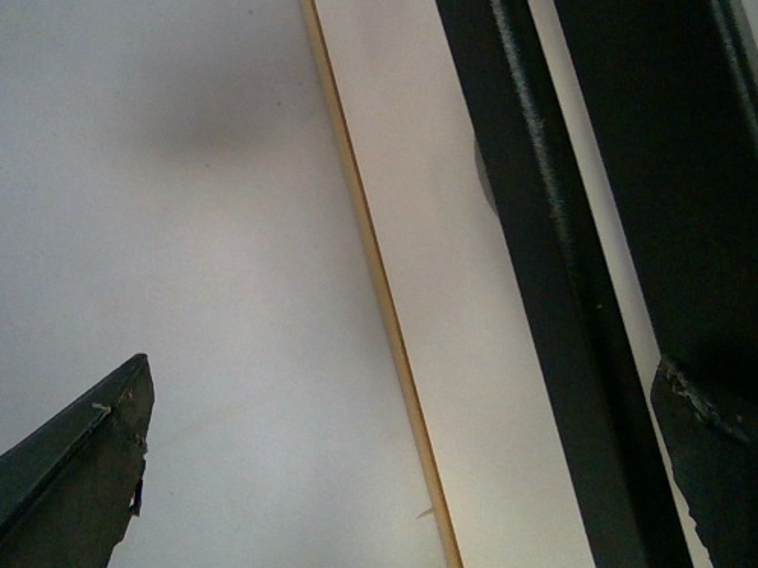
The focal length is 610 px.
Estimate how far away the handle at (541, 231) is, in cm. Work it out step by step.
True size ≈ 1.3 cm
Opposite edges: (506, 242), (591, 218)
Size in pixels = √((591 − 506)² + (242 − 218)²) = 88 px
Distance from the camera = focal length × true size / size in pixels = 610 × 1.3 / 88 = 9.0 cm
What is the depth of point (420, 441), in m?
0.23
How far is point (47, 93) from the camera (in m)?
0.21
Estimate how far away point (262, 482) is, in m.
0.22
